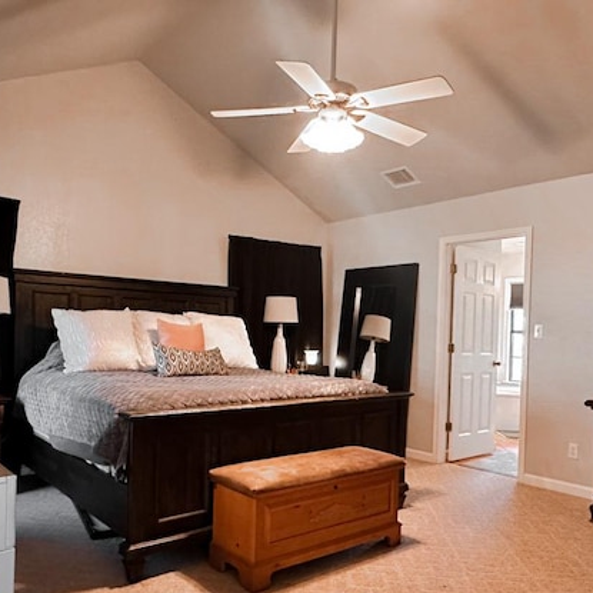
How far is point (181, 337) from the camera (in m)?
4.055
